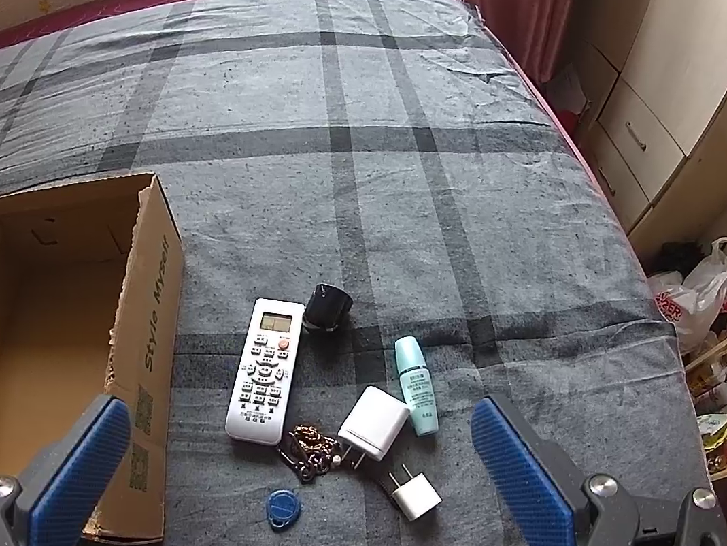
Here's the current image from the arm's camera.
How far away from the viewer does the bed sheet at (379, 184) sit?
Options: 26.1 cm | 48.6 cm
48.6 cm
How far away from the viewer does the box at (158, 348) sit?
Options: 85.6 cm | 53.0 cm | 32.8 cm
32.8 cm
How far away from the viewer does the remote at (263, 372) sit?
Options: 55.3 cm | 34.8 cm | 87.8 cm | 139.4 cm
34.8 cm
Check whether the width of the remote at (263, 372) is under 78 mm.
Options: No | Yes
Yes
